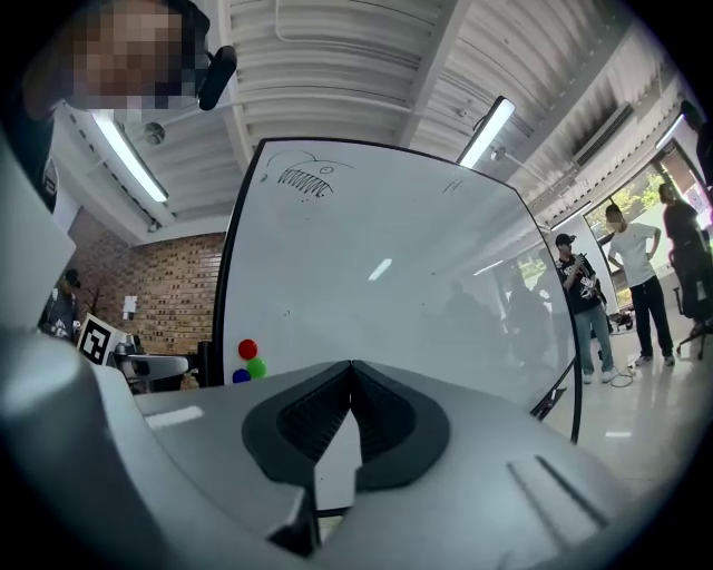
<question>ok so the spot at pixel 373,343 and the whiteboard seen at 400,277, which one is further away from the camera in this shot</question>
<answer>whiteboard seen at 400,277</answer>
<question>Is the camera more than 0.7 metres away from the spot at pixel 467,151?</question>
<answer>yes</answer>
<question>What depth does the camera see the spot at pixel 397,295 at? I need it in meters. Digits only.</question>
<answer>0.291</answer>
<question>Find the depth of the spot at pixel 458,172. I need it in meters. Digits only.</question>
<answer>0.465</answer>
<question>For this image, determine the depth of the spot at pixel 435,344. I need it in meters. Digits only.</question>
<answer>0.277</answer>
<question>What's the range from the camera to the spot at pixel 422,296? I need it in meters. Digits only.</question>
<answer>0.299</answer>
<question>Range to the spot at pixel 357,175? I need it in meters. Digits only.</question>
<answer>0.362</answer>
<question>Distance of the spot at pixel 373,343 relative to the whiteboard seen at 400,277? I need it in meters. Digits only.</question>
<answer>0.126</answer>
